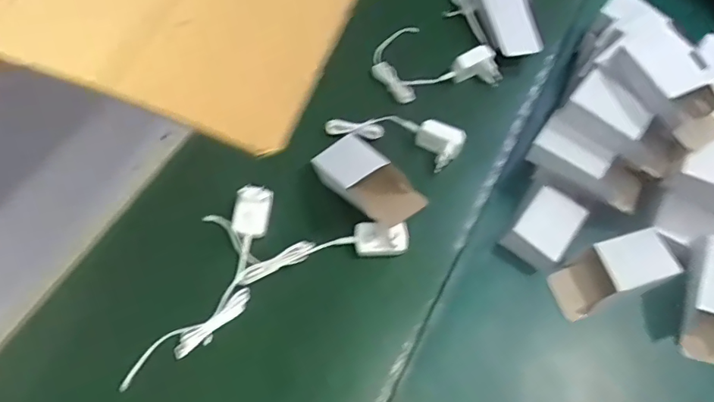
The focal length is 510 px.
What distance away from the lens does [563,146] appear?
61.2cm

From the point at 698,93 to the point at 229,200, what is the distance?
57.2 centimetres

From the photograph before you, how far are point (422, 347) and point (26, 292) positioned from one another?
1.415 feet

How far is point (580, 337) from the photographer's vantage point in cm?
62.8

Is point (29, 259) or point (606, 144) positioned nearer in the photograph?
point (29, 259)

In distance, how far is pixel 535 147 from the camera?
0.643m

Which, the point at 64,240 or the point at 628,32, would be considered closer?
the point at 64,240

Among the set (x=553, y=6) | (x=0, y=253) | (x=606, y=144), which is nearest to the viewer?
(x=0, y=253)

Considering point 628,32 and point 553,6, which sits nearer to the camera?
point 628,32

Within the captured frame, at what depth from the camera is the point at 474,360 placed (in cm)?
60.3

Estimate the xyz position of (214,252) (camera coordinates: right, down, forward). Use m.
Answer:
(-0.171, 0.062, 0.613)

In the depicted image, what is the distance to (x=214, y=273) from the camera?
0.609m

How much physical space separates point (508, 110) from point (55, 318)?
0.675 metres

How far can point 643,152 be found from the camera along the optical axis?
607 mm

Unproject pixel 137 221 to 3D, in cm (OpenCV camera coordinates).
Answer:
(-25.0, 2.3, 58.0)

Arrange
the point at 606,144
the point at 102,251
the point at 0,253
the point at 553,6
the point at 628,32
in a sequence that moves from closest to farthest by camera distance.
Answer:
the point at 0,253, the point at 102,251, the point at 606,144, the point at 628,32, the point at 553,6

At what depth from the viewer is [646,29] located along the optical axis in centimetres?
72.1

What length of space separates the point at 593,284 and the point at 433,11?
20.11 inches

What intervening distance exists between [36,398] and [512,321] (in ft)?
1.743

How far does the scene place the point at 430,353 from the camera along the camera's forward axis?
0.586 m

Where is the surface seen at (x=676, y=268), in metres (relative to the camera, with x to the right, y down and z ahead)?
(0.387, 0.082, 0.617)

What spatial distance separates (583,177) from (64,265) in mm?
609

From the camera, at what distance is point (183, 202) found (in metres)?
0.602
